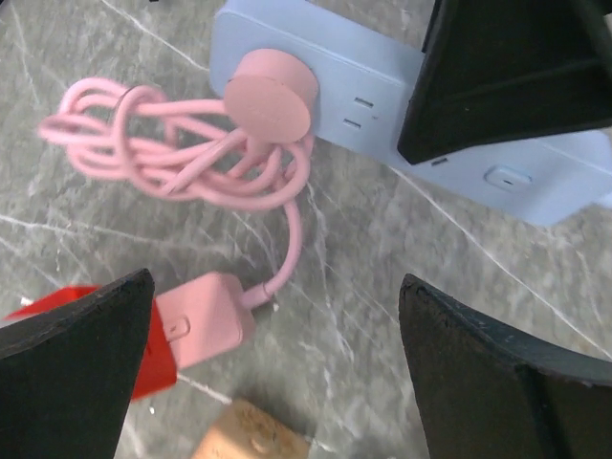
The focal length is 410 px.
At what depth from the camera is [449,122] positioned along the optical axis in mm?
154

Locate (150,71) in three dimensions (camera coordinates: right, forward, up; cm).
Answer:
(-12.3, 32.2, 12.5)

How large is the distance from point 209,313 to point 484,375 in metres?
0.173

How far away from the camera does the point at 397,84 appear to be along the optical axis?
15.7 centimetres

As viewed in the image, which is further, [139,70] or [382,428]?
[139,70]

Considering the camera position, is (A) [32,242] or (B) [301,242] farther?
(A) [32,242]

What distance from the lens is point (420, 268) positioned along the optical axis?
0.275 m

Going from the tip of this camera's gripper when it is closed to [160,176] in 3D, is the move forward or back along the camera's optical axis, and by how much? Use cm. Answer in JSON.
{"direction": "forward", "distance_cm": 6.0}

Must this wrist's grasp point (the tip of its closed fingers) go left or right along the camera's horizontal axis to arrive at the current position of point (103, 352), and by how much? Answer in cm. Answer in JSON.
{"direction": "left", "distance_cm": 4.3}

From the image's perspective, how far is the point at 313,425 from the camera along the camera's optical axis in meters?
0.265

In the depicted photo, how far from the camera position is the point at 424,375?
11.9 centimetres

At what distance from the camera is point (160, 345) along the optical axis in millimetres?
219

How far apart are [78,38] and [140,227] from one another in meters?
0.173

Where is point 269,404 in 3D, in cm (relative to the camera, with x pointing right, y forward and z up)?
(-2.4, 27.0, -11.6)

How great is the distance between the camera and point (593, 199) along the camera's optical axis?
0.588 ft

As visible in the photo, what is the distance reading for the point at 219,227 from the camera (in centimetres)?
29.4

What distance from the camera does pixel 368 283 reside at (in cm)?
27.7

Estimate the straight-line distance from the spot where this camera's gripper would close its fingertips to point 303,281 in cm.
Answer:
13.4

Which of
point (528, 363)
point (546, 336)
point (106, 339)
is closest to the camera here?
point (528, 363)

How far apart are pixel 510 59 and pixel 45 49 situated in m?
0.362

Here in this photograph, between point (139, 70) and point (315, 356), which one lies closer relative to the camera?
point (315, 356)

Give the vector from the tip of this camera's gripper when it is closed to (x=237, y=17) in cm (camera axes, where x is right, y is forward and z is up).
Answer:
(-1.4, 0.2, 9.6)

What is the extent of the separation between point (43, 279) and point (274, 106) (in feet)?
0.819

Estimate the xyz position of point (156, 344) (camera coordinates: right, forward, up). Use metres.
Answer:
(-0.080, 0.216, -0.061)

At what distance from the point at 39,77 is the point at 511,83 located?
35.6 cm

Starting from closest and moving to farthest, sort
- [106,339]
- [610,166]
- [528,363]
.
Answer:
[528,363] < [106,339] < [610,166]

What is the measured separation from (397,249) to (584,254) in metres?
0.117
